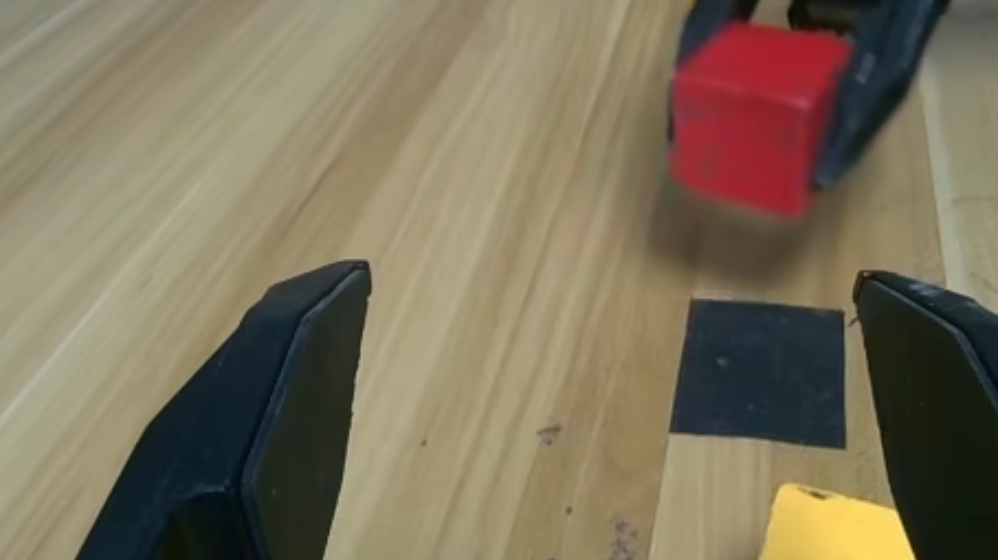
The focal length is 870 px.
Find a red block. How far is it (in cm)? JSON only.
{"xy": [755, 95], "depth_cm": 23.4}
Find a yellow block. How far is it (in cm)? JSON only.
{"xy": [836, 556], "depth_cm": 16.7}
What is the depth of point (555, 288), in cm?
29.6
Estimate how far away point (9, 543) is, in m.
0.245
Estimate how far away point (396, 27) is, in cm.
47.0
